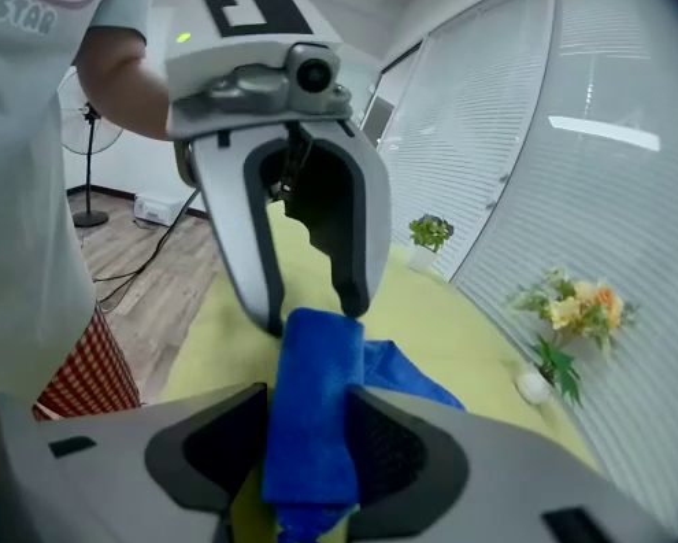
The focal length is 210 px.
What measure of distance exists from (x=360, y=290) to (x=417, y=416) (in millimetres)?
57

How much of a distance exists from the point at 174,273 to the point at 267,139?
1.58 m

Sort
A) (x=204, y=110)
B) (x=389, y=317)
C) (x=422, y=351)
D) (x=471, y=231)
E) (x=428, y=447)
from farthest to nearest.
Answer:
(x=471, y=231) > (x=389, y=317) > (x=422, y=351) > (x=204, y=110) > (x=428, y=447)

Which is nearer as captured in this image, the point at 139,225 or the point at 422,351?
the point at 422,351

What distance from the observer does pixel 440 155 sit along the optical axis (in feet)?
2.77

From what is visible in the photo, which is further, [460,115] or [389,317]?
[460,115]

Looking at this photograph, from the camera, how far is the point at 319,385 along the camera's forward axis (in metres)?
0.10

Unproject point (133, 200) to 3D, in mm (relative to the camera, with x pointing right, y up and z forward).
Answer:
(-2533, 951, 1775)

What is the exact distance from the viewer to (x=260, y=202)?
0.274 feet

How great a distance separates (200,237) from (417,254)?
2.01 meters

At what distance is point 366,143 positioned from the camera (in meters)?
0.11

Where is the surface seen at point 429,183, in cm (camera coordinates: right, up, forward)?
(41.0, 39.3, 87.8)

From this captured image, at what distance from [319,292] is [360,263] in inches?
5.85

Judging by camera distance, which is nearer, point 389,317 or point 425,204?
point 389,317

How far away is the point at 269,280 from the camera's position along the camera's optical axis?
0.08 metres

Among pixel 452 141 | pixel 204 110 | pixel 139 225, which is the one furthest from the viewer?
pixel 139 225

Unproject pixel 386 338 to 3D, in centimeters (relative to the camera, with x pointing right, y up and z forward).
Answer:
(5.3, -7.2, 22.0)

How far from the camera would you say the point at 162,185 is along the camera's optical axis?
180.5cm

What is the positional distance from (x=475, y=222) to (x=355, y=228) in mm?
683

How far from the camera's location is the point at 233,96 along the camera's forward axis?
7.3 centimetres

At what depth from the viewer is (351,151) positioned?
10.6cm

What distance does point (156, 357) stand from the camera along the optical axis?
0.68 metres

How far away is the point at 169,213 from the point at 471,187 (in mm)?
2376
